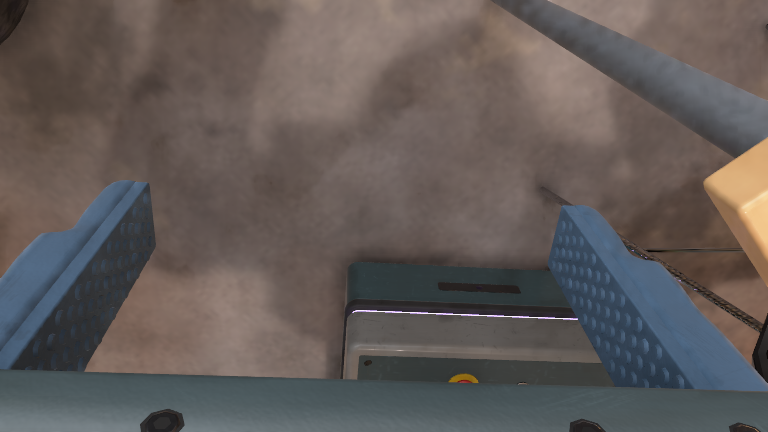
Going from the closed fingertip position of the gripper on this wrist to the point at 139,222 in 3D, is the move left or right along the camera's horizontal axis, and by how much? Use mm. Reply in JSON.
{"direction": "left", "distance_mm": 55}

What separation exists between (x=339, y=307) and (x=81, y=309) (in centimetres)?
101.6

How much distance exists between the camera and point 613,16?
895mm

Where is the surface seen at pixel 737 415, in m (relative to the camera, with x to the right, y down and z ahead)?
(0.046, 0.026, 0.076)

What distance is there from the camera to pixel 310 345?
1.16 metres

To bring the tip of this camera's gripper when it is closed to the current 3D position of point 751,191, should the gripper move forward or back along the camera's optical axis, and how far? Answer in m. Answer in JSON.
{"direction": "forward", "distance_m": 0.050}

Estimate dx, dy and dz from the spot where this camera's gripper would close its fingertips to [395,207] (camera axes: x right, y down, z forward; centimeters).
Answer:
(2.7, -1.7, 86.3)

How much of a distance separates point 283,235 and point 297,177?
116 millimetres

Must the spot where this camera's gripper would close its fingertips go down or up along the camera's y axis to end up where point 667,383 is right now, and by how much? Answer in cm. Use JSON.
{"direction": "down", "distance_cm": 2.8}

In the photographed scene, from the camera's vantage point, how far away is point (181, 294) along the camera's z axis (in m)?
1.09

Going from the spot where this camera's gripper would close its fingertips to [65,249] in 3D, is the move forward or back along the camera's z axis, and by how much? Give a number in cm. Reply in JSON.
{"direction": "back", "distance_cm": 4.3}

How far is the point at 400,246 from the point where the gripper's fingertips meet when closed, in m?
0.90

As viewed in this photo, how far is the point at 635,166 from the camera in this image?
1.01m

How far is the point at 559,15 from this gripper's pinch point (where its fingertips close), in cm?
48.1

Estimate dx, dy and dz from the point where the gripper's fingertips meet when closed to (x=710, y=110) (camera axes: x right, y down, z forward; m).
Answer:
(0.184, -0.060, 0.155)

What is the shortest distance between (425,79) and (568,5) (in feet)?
0.78

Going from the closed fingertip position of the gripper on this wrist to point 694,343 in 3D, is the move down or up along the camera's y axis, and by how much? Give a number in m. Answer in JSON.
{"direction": "down", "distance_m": 0.021}

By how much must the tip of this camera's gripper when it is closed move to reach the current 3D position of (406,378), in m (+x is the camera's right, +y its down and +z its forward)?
(0.040, 0.237, 0.703)

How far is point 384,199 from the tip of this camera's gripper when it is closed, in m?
0.86

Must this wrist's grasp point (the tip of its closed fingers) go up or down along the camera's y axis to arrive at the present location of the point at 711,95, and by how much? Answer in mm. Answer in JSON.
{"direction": "up", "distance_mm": 69}
